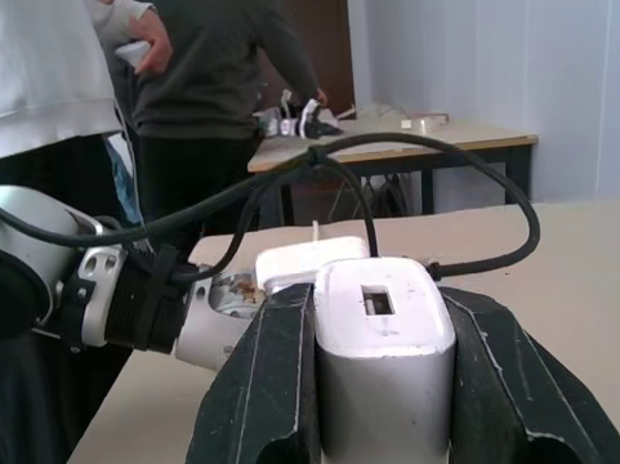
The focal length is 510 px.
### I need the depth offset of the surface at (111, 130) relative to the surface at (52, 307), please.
by 24.6 inches

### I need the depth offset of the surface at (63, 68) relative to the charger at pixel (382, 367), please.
by 29.9 inches

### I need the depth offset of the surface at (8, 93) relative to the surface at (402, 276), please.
by 26.9 inches

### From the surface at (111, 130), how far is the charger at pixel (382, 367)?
My estimate is 36.2 inches.

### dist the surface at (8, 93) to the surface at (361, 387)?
Best guess: 33.9 inches.

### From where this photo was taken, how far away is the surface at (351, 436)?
That's 3.2 inches.

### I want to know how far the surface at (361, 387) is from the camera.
That's 3.0 inches.

